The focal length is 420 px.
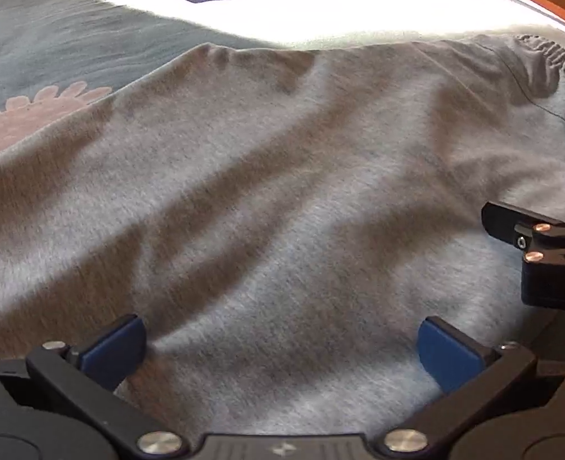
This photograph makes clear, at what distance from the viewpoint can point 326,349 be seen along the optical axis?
15.1 centimetres

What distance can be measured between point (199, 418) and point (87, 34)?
1.242 feet

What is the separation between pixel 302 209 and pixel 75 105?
0.186 meters

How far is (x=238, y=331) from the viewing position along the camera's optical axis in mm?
155

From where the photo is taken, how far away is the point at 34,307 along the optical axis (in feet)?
0.475

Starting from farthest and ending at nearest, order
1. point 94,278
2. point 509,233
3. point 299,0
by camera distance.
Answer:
point 299,0, point 509,233, point 94,278

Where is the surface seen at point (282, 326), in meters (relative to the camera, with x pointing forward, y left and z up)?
(0.158, 0.000, -0.037)

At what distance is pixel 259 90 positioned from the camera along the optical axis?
265mm

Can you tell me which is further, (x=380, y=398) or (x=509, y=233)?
(x=509, y=233)

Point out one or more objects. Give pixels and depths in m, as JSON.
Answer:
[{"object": "grey trousers", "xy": [264, 201], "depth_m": 0.195}, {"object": "bed", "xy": [62, 27], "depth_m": 0.371}]

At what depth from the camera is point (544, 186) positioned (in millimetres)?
217

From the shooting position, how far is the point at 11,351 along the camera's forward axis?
0.133m

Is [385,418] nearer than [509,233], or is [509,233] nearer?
[385,418]

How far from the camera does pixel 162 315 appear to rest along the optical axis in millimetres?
154

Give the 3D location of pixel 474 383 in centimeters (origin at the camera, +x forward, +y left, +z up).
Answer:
(7.9, -4.1, -3.3)

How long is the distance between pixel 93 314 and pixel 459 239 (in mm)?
165

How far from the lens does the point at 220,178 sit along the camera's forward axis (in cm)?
19.8

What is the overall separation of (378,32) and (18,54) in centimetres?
36.3
